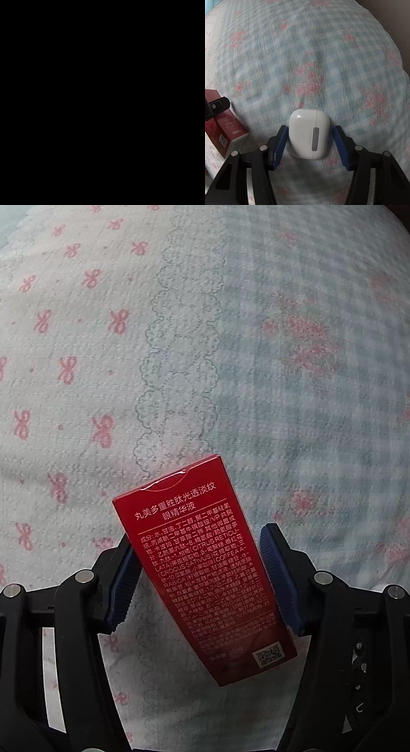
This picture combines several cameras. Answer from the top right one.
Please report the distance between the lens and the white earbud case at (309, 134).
Approx. 99 millimetres
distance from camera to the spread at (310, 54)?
Approx. 116 millimetres
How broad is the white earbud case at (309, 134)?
Approx. 42 millimetres
